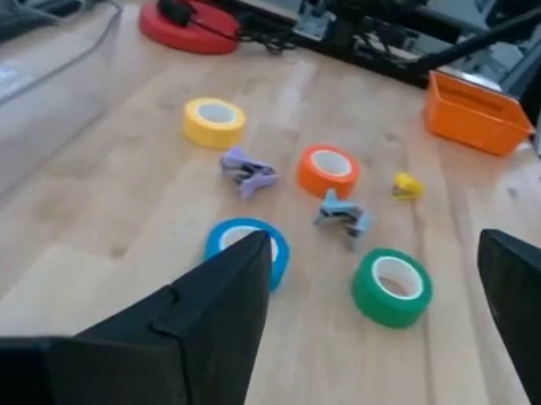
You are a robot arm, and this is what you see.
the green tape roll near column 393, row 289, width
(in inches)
2.3 inches
